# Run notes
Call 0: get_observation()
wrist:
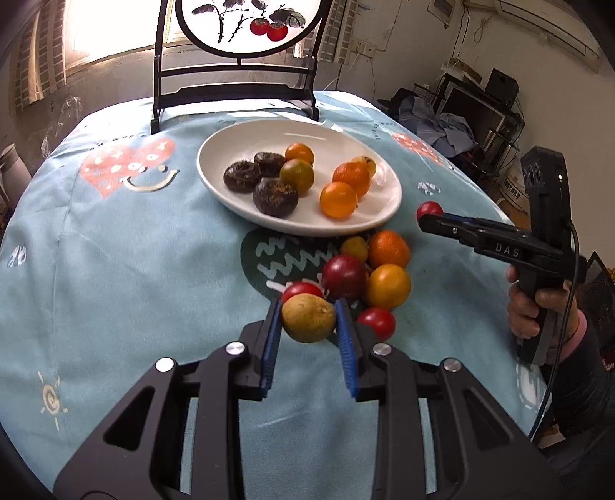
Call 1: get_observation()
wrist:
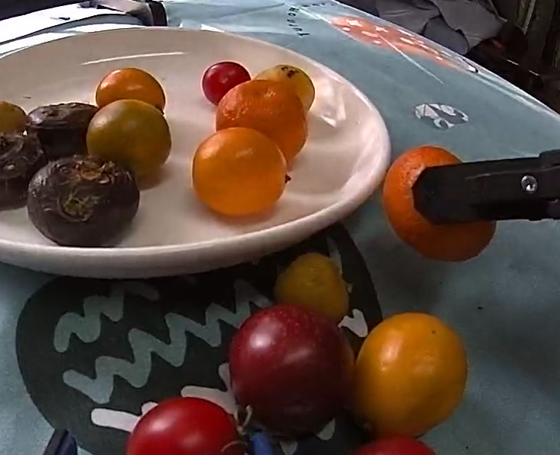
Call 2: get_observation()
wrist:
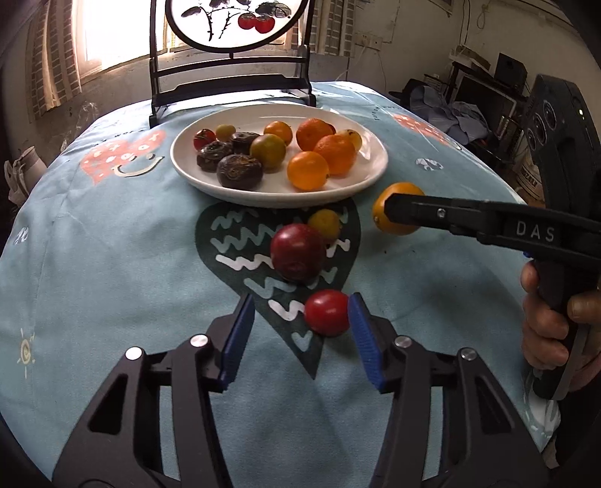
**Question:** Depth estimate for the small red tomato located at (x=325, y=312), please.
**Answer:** 12.6 cm

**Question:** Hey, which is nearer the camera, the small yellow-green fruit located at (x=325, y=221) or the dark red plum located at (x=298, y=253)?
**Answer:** The dark red plum

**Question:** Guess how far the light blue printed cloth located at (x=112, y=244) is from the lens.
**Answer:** 15.7 cm

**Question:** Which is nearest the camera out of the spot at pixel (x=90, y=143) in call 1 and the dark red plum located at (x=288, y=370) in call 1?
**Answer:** The dark red plum located at (x=288, y=370) in call 1

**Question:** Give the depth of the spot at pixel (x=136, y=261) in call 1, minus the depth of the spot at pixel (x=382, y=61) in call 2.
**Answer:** -86.2 cm

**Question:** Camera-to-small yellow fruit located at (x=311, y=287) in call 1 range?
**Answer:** 16.2 cm

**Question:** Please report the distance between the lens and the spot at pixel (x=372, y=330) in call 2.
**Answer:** 8.3 cm

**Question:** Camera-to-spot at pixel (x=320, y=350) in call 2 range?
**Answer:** 13.0 cm

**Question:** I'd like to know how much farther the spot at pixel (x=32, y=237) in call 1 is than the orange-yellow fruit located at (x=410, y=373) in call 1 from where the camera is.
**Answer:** 4.0 cm

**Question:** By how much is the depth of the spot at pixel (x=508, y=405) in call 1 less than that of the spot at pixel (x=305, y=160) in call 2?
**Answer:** 3.7 cm

